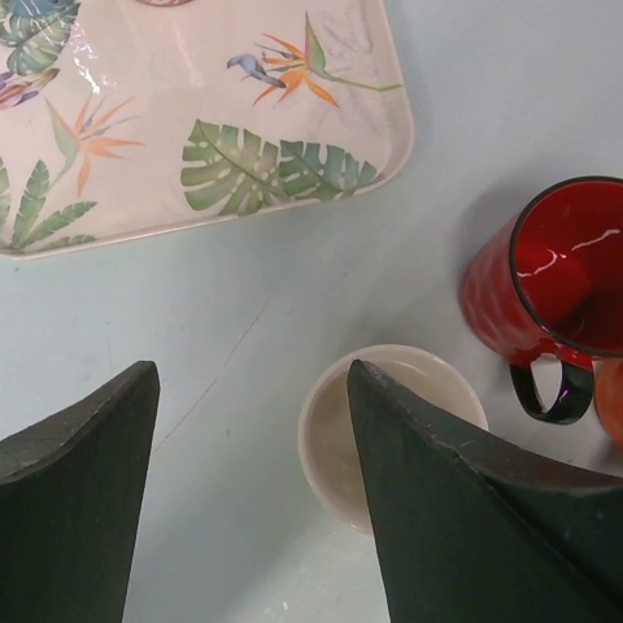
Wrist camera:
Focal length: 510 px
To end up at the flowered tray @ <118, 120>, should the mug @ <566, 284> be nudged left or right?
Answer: left
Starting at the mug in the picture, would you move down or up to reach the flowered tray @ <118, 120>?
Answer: up
